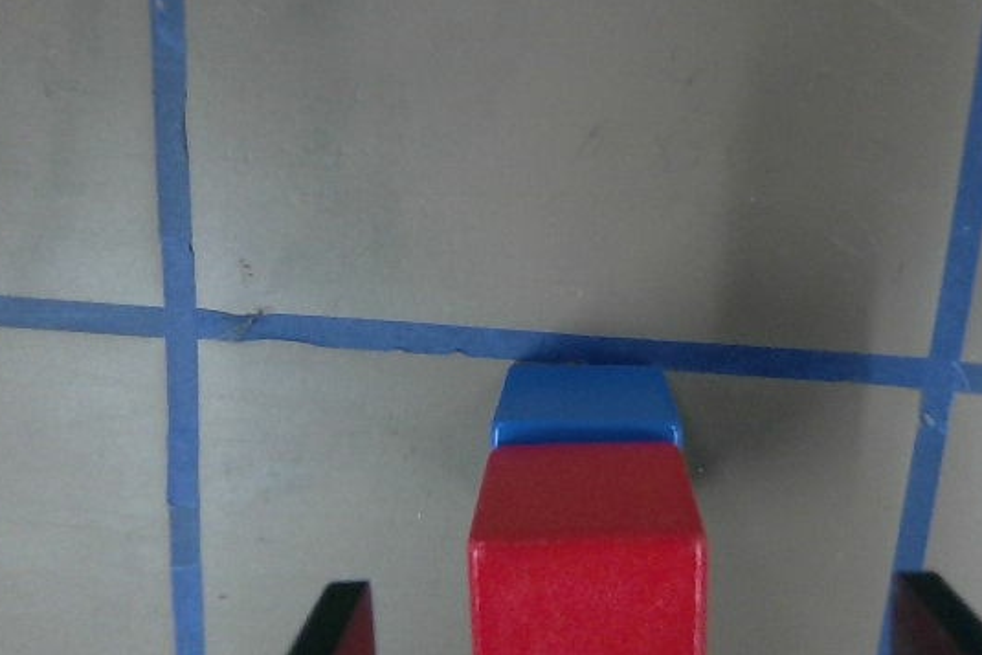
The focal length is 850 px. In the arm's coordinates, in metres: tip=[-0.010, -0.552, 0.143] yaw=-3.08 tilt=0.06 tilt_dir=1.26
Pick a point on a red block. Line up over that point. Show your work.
Red block: at (586, 534)
Where the gripper would land: (624, 564)
Gap right in the picture ≈ -0.008 m
Gap up in the picture ≈ 0.005 m
Picture right, in the arm's axes = (cos(yaw), sin(yaw)) = (cos(-3.08), sin(-3.08)) = (-0.998, -0.062)
Picture up, in the arm's axes = (-sin(yaw), cos(yaw)) = (0.062, -0.998)
Move = gap right * picture right + gap up * picture up = -0.008 * (-0.998, -0.062) + 0.005 * (0.062, -0.998) = (0.008, -0.004) m
Goal = tip + move = (-0.010, -0.552) + (0.008, -0.004) = (-0.002, -0.556) m
Distance to move = sqrt(0.008^2 + (-0.004)^2) = 0.009 m
Lined up already (within 0.02 m)? 0.009 < 0.02, so yes
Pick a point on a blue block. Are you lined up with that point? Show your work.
Blue block: at (553, 402)
Where the gripper would land: (624, 564)
Gap right in the picture ≈ -0.016 m
Gap up in the picture ≈ 0.017 m
Picture right, in the arm's axes = (cos(yaw), sin(yaw)) = (cos(-3.08), sin(-3.08)) = (-0.998, -0.062)
Picture up, in the arm's axes = (-sin(yaw), cos(yaw)) = (0.062, -0.998)
Move = gap right * picture right + gap up * picture up = -0.016 * (-0.998, -0.062) + 0.017 * (0.062, -0.998) = (0.017, -0.016) m
Goal = tip + move = (-0.010, -0.552) + (0.017, -0.016) = (0.007, -0.568) m
Distance to move = sqrt(0.017^2 + (-0.016)^2) = 0.023 m
Lined up (within 0.02 m)? 0.023 >= 0.02, so no
